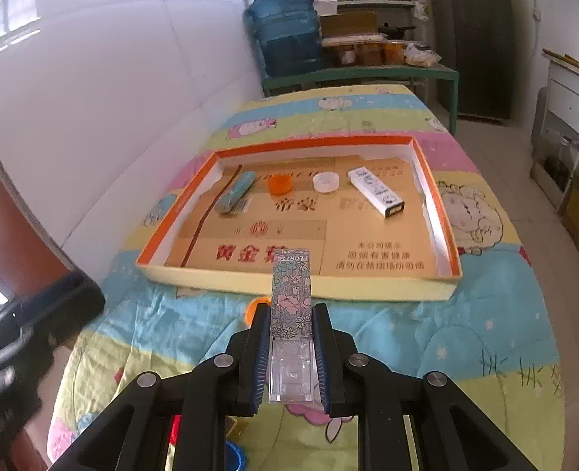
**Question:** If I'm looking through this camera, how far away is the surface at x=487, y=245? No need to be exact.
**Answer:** about 20 centimetres

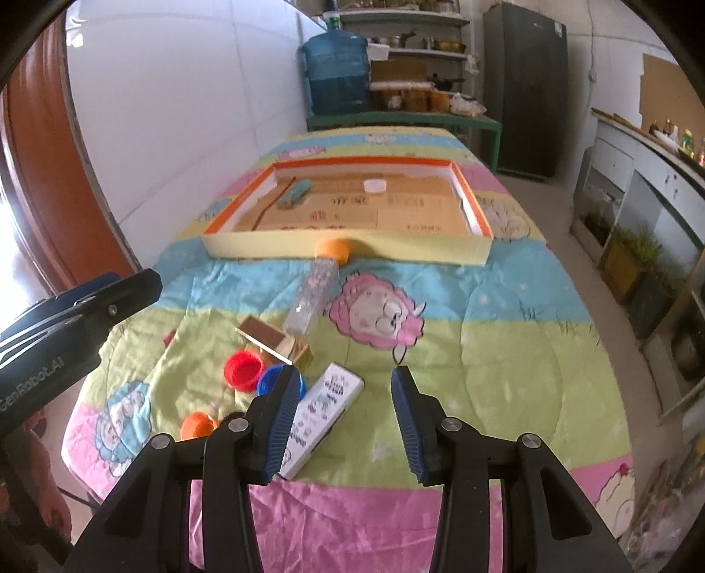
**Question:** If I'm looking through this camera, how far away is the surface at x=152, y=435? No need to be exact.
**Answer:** about 15 centimetres

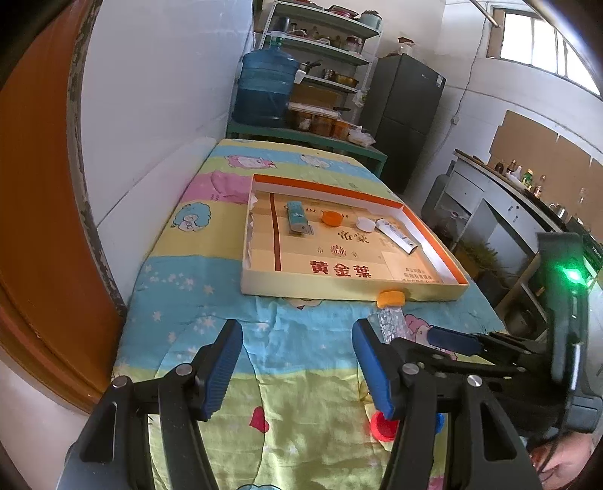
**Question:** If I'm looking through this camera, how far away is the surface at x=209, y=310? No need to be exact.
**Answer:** about 19 centimetres

